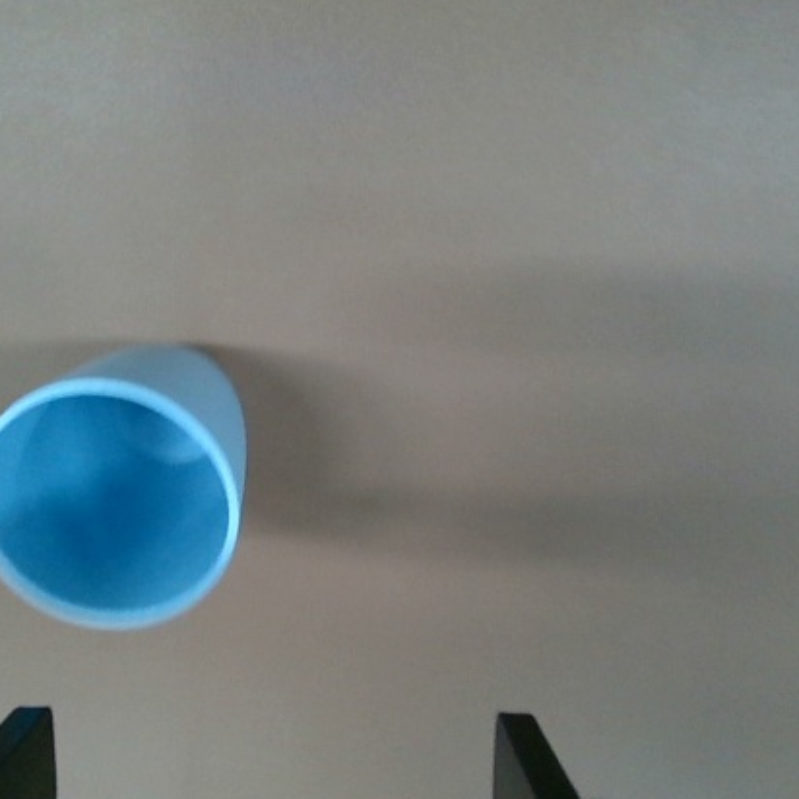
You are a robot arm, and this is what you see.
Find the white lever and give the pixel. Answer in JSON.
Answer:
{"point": null}
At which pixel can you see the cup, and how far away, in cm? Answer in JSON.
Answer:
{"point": [107, 499], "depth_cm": 28.7}
